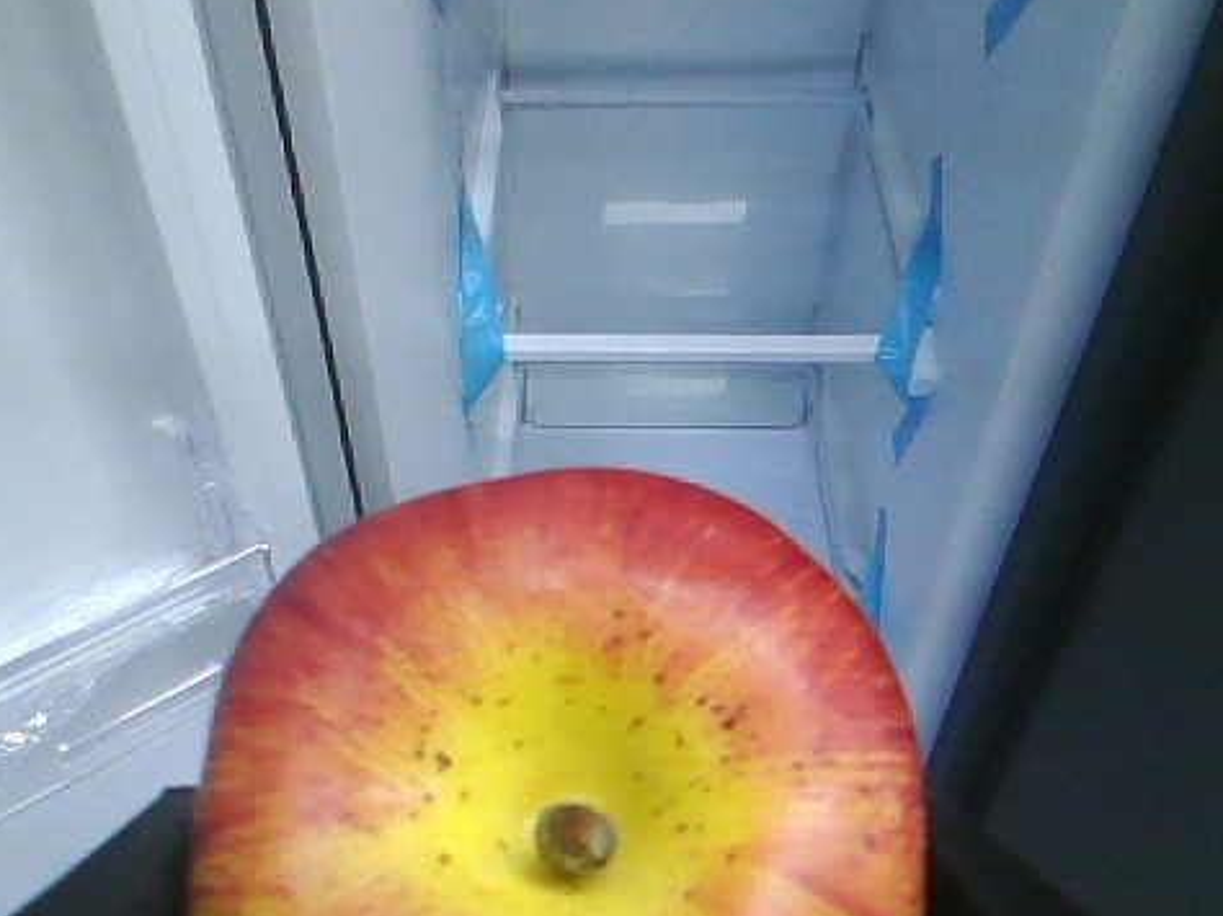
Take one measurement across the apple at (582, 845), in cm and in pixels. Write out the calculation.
Physical span ≈ 5.6 cm
Edges: (194, 851), (924, 840)
Apparent span = √((924 - 194)² + (851 - 840)²) = 730 px
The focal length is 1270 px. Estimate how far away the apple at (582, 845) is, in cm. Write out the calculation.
Depth = focal length · physical span / apparent span = 1270 · 5.6 / 730 = 9.7 cm
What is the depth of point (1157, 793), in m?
0.778
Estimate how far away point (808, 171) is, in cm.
104.6
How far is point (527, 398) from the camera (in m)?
1.161
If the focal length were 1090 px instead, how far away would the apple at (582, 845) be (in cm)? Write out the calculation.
Depth = focal length · physical span / apparent span = 1090 · 5.6 / 730 = 8.4 cm
